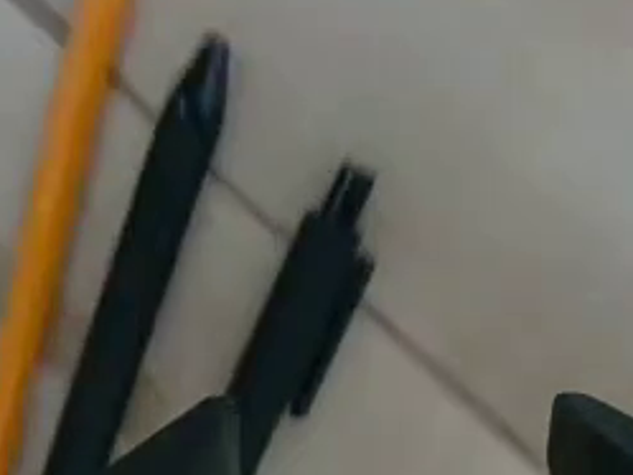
Question: Measure how far the point at 466,412 and the point at 519,415 are from each other. Answer in centimetres. Round it. Digits only.
Answer: 1

Question: how far the point at 306,377 from the point at 69,72
Answer in centimetres. Round it. Digits only.
Answer: 6

Question: Can you tell how far the point at 367,156 is from the camera, in centimetres? Round it. Digits only.
Answer: 14

Question: How far away does the point at 69,72 sit from the point where this was shot, in centimetres? Round it. Digits only.
Answer: 14

Question: what depth is the point at 306,377 at
Answer in centimetres. Round it. Digits only.
Answer: 14

